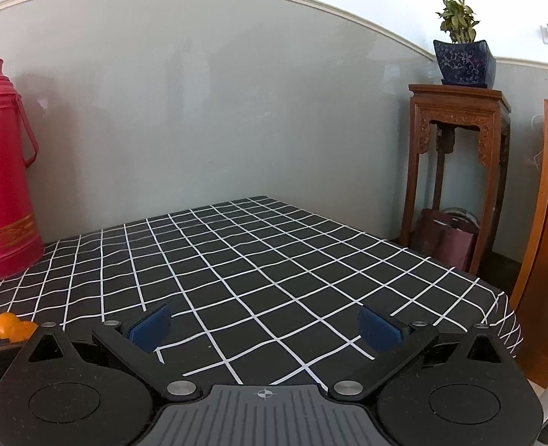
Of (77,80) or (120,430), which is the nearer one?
(120,430)

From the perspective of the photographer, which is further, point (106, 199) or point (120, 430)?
point (106, 199)

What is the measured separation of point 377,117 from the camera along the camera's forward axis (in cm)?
83.9

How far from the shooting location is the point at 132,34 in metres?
0.421

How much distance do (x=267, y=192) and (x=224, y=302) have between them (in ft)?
1.447

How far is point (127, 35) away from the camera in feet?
1.370

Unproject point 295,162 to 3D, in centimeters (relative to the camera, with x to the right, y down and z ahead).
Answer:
(5.4, -15.2, 70.6)

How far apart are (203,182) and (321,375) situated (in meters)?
0.490

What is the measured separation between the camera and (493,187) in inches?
24.06

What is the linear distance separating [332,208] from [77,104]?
69.5 centimetres

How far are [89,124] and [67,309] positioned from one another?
14.21 inches

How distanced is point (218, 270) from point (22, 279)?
0.303 metres

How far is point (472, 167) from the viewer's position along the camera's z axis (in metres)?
0.992

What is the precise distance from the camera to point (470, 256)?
72.9 cm

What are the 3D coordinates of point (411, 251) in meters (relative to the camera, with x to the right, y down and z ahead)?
(0.191, 0.038, 0.361)

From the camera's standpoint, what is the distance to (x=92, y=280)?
29.9 cm

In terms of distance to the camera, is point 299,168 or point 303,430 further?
point 299,168

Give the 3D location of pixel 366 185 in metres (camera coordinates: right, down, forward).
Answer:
(0.296, -0.122, 0.877)

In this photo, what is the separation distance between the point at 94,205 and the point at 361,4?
97.5 cm

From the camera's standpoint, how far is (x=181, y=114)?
528mm

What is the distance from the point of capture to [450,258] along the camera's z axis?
763mm

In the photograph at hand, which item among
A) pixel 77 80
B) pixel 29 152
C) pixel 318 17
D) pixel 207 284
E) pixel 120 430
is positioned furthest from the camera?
pixel 318 17

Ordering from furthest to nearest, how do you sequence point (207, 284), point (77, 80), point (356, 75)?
1. point (356, 75)
2. point (77, 80)
3. point (207, 284)
